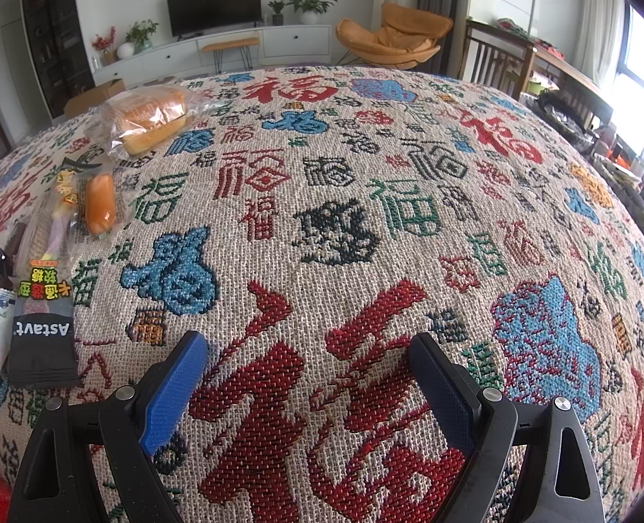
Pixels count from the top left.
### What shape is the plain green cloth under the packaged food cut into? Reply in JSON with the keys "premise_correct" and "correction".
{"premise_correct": false, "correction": "The cloth is not plain green; it is beige with red, blue, green and black woven patterns."}

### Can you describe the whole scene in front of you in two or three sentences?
My two dark jaws are open above a beige cloth covered in red, blue, green and black character-like designs. Some food in clear wrapping lies on the left side of the cloth, including a long package with a black end. Behind it are a television on a white cabinet, some plants, a tan chair and a wooden railing, with a bright window at the right.

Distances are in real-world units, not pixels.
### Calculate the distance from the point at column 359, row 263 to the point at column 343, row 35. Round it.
189 centimeters

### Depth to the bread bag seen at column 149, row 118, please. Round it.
18 centimeters

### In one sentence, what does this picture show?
A gripper's two open jaws are over a patterned woven cloth with a few wrapped foods on its left side, in a room with a television and a chair in the background.

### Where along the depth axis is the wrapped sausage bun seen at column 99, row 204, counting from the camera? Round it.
15 centimeters

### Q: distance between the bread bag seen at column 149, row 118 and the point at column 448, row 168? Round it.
26 centimeters

